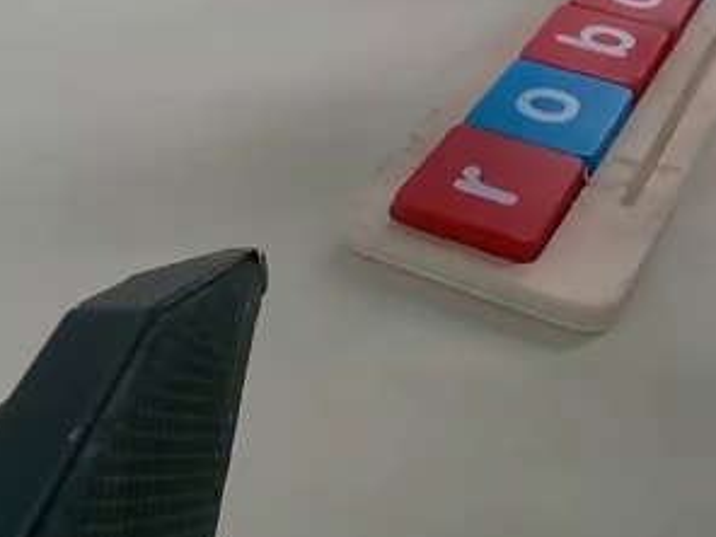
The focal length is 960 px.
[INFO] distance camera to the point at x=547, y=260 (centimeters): 19
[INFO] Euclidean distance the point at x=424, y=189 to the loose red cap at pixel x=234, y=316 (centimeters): loose red cap not found
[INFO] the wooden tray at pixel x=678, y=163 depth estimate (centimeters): 21
